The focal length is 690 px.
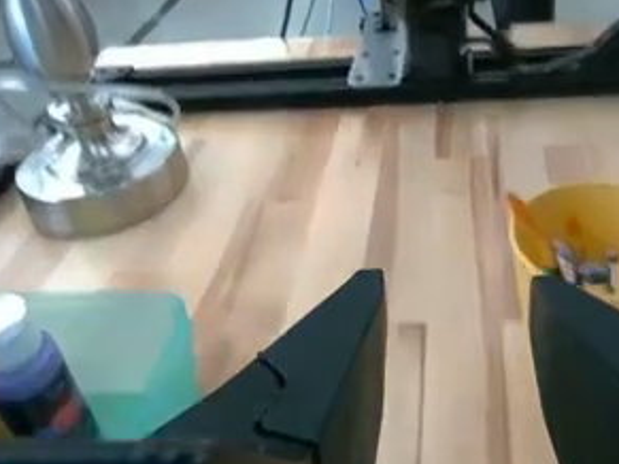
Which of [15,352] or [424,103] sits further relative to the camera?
[424,103]

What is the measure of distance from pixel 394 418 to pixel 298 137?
310 millimetres

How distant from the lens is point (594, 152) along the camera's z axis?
1.708 ft

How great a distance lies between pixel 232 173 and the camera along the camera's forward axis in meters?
0.58

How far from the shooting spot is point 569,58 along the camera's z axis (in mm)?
588

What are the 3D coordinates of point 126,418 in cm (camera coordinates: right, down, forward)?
(-9.6, 9.9, 39.3)

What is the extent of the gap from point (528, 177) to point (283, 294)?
20.7 cm

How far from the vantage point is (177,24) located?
3.27 meters

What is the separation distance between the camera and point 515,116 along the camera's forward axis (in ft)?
1.92

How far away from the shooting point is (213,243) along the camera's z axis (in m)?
0.51

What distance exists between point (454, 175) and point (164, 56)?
0.41m

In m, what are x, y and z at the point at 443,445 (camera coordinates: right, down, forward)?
(0.067, 0.105, 0.343)

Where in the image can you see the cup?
[603, 243]

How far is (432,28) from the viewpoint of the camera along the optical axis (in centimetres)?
59.2

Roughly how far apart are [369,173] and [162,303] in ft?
0.77

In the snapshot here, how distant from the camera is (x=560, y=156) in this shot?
1.724 feet

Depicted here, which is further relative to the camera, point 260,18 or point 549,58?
point 260,18
